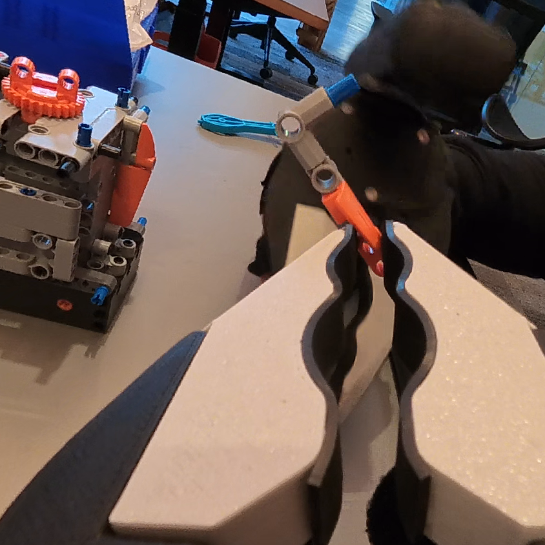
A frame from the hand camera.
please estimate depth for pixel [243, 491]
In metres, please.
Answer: ~0.069 metres
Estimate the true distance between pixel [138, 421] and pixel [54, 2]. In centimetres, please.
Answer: ~40.5 centimetres
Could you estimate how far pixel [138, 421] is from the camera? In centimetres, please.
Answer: ~8.2 centimetres
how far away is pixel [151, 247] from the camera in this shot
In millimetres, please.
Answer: ~350 millimetres
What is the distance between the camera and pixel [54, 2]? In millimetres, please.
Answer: ~404 millimetres
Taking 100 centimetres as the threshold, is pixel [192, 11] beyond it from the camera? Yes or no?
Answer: yes
